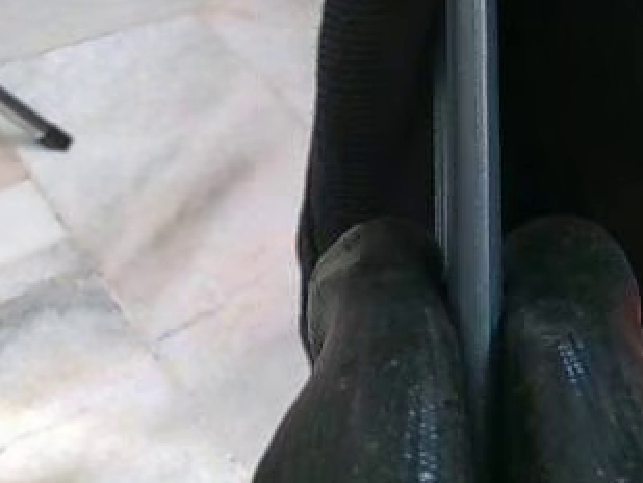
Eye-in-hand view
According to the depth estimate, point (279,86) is 1.06 m from the camera.
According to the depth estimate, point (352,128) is 0.11 m from the camera.
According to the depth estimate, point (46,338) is 0.89 m from the camera.
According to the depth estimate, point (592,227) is 0.09 m from the camera.
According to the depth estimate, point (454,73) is 0.09 m from the camera.
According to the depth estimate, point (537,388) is 0.06 m from the camera.
